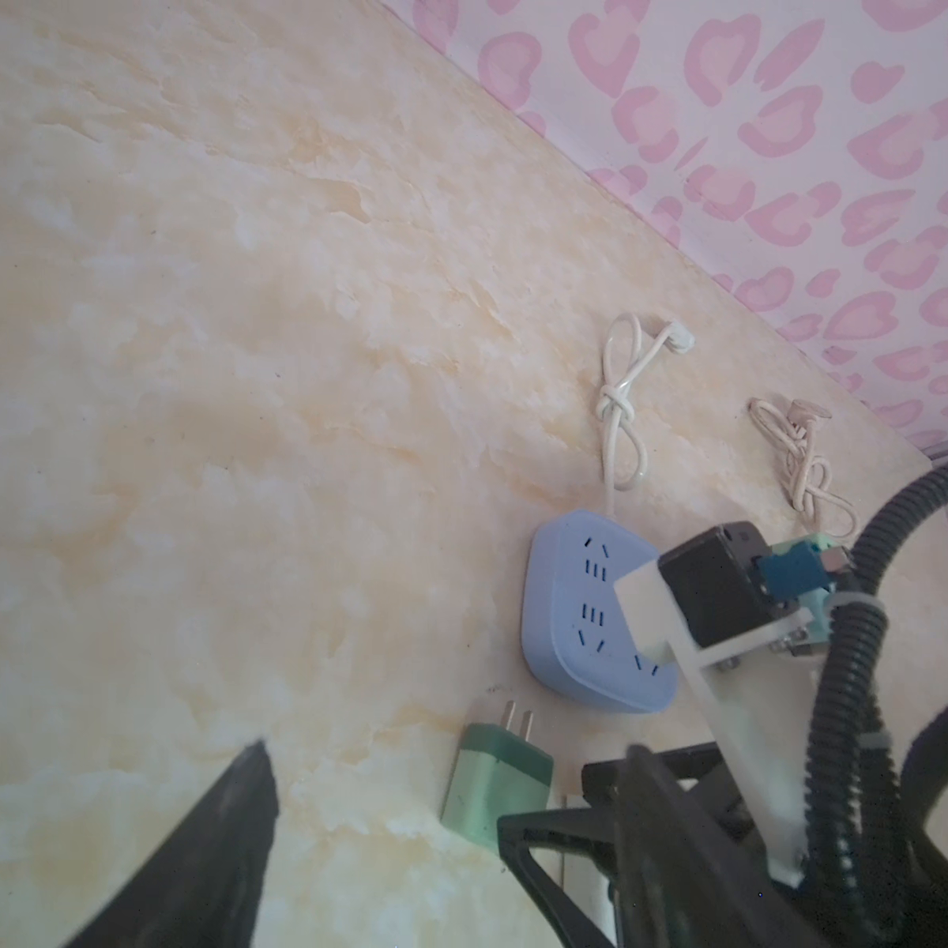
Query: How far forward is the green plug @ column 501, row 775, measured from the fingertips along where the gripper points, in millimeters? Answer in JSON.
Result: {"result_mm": 96}
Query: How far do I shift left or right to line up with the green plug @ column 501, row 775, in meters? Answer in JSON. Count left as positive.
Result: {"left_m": -0.029}
